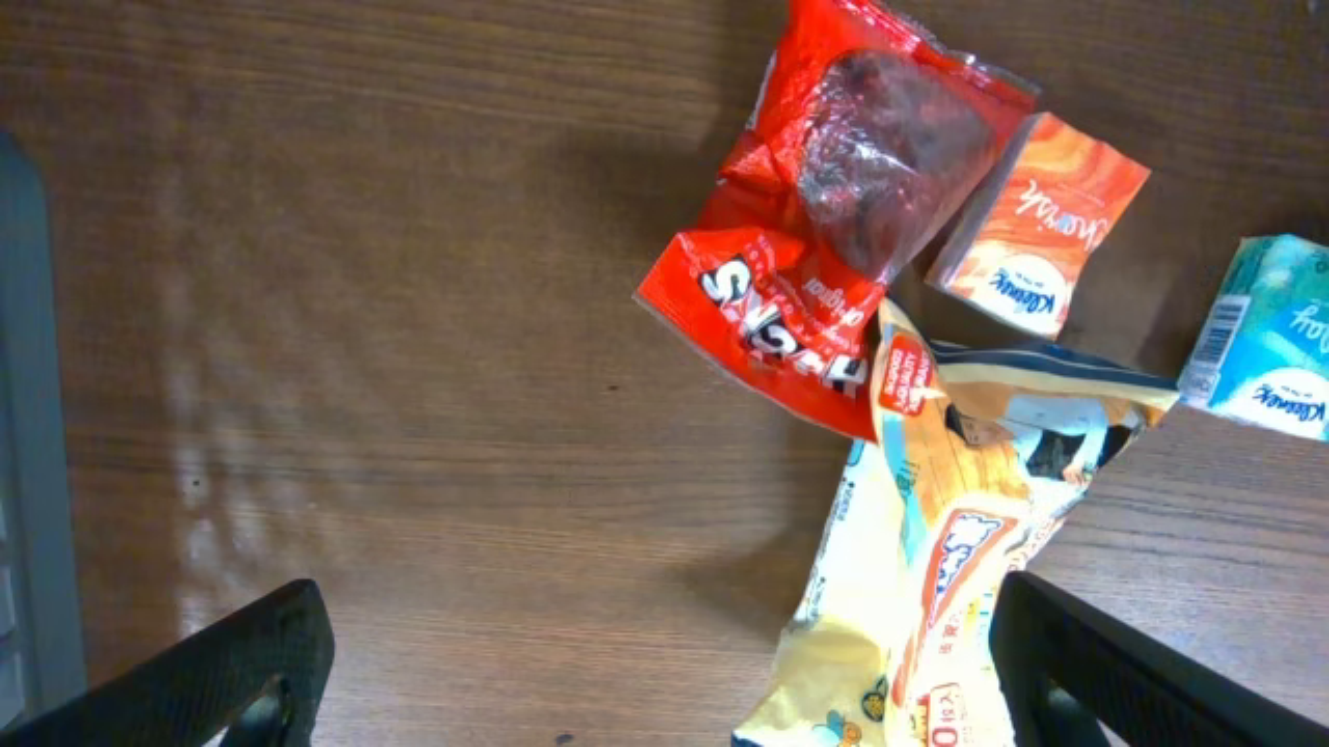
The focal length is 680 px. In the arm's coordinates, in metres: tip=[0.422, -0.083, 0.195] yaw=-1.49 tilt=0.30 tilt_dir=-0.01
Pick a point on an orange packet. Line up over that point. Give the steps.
Orange packet: pixel (1045, 208)
Spot straight below the gripper: (651, 379)
Gap right in the image ≈ 0.148 m
Gap up in the image ≈ 0.073 m
Image right, in the arm's axes = (cos(yaw), sin(yaw)) = (cos(-1.49), sin(-1.49)) = (0.081, -0.997)
Image up, in the arm's axes = (-sin(yaw), cos(yaw)) = (0.997, 0.081)
Move = gap right · image right + gap up · image up = 0.148 · (0.081, -0.997) + 0.073 · (0.997, 0.081) = (0.085, -0.142) m
Goal = tip + move = (0.422, -0.083) + (0.085, -0.142) = (0.507, -0.225) m
Distance to move = √(0.085² + (-0.142)²) = 0.165 m
Lined up before moving (within 0.02 m)? 0.165 ≥ 0.02, so no
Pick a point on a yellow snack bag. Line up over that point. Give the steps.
Yellow snack bag: pixel (1004, 422)
Spot straight below the gripper: (651, 379)
Gap right in the image ≈ 0.125 m
Gap up in the image ≈ -0.004 m
Image right, in the arm's axes = (cos(yaw), sin(yaw)) = (cos(-1.49), sin(-1.49)) = (0.081, -0.997)
Image up, in the arm's axes = (-sin(yaw), cos(yaw)) = (0.997, 0.081)
Move = gap right · image right + gap up · image up = 0.125 · (0.081, -0.997) + (-0.004) · (0.997, 0.081) = (0.006, -0.125) m
Goal = tip + move = (0.422, -0.083) + (0.006, -0.125) = (0.428, -0.208) m
Distance to move = √(0.006² + (-0.125)²) = 0.125 m
Lined up before moving (within 0.02 m)? 0.125 ≥ 0.02, so no
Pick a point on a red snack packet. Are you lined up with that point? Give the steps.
Red snack packet: pixel (887, 117)
Spot straight below the gripper: (651, 379)
Gap right in the image ≈ 0.083 m
Gap up in the image ≈ 0.104 m
Image right, in the arm's axes = (cos(yaw), sin(yaw)) = (cos(-1.49), sin(-1.49)) = (0.081, -0.997)
Image up, in the arm's axes = (-sin(yaw), cos(yaw)) = (0.997, 0.081)
Move = gap right · image right + gap up · image up = 0.083 · (0.081, -0.997) + 0.104 · (0.997, 0.081) = (0.110, -0.074) m
Goal = tip + move = (0.422, -0.083) + (0.110, -0.074) = (0.532, -0.157) m
Distance to move = √(0.110² + (-0.074)²) = 0.133 m
Lined up (within 0.02 m)? 0.133 ≥ 0.02, so no
